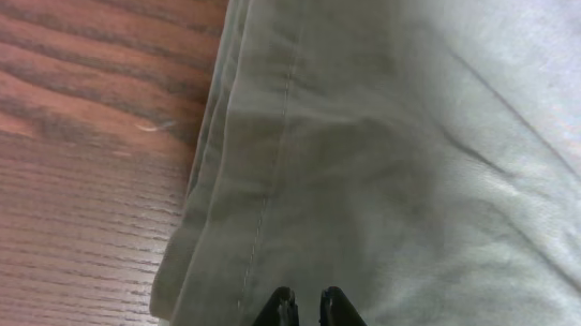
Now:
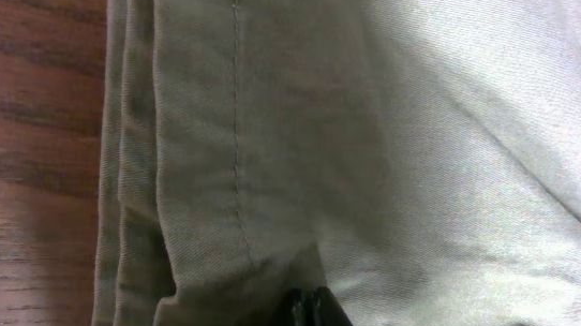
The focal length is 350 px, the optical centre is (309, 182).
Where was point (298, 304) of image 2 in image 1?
on the gripper
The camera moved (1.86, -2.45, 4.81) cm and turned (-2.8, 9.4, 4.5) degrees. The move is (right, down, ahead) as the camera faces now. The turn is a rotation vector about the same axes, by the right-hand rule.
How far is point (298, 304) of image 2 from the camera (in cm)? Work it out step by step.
In image 1: it moves with the camera, so can't triangulate
Depth by eye ~ 8.3 cm
